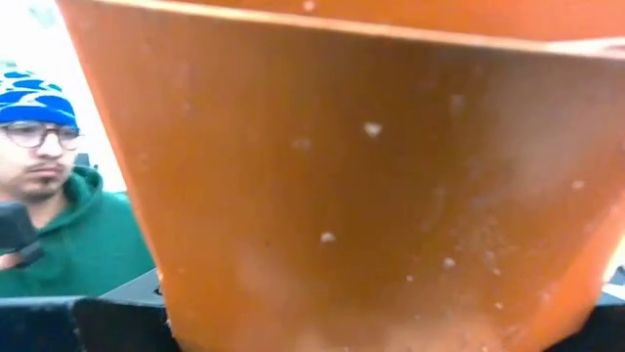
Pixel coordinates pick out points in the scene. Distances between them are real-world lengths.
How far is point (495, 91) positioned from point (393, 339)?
0.145 feet

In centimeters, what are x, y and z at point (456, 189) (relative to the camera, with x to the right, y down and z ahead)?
(2.2, 0.2, 4.7)

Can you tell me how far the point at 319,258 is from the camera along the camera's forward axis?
5.1 centimetres

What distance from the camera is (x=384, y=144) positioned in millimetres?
45

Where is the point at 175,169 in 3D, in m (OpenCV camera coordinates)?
(-0.021, -0.001, 0.050)

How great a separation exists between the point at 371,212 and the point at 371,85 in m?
0.019

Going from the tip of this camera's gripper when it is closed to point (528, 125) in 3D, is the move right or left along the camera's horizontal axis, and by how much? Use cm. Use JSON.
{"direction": "right", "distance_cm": 2.0}

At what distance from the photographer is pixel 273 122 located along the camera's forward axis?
0.149 ft

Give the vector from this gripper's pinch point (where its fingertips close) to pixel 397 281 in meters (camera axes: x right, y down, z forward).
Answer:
(0.004, -0.001, -0.057)

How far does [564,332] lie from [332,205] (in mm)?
47

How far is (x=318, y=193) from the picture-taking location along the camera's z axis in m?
0.048

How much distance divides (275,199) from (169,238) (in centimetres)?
2.2

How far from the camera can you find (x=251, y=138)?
0.153 ft

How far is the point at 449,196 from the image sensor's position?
47 millimetres

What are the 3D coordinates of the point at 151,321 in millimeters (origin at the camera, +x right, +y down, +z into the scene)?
(-26, 24, 52)

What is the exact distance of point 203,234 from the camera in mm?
54

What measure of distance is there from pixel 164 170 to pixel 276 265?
0.024m

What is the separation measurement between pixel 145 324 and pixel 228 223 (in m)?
0.020

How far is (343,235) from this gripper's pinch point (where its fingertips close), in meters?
0.061

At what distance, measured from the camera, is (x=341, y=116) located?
0.144ft

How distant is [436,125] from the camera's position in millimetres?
44
